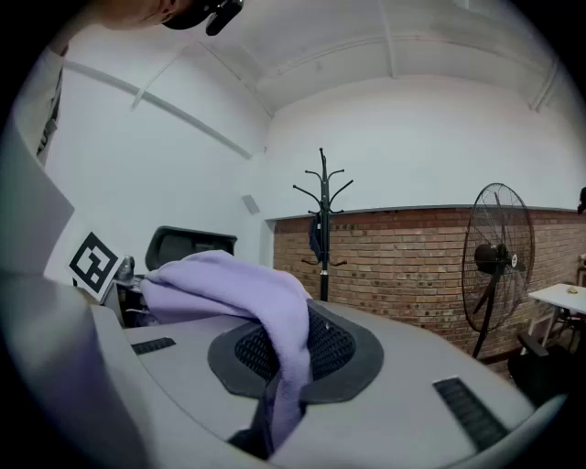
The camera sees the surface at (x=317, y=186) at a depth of 1185 millimetres.
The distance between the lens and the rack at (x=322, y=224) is 819 millimetres.
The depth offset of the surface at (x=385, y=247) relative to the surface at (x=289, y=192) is -338 millimetres.
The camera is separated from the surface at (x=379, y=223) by 1028 millimetres.
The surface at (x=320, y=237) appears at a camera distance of 817 millimetres.
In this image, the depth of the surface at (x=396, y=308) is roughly 864 millimetres.
